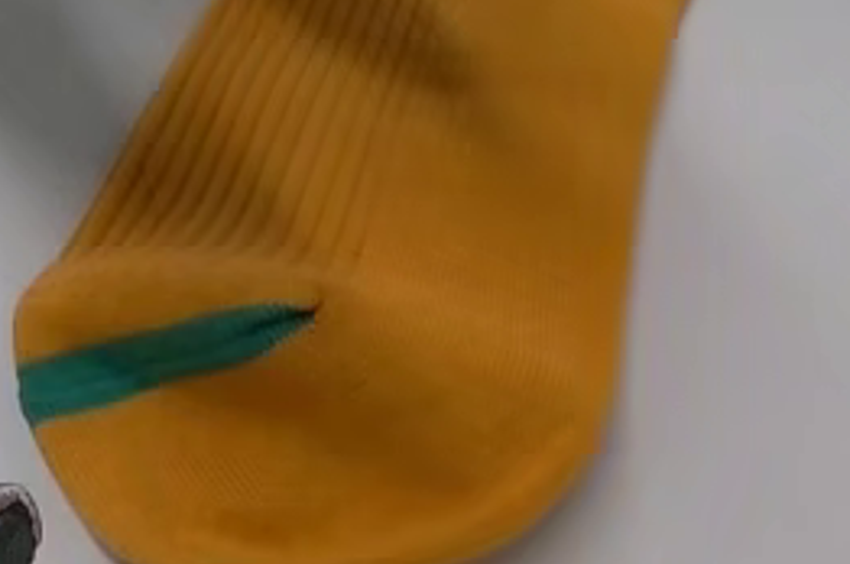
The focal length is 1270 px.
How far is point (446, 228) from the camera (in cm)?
18.8
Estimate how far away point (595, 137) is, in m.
0.20
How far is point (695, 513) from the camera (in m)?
0.17
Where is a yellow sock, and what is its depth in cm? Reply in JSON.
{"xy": [319, 338], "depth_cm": 16.5}
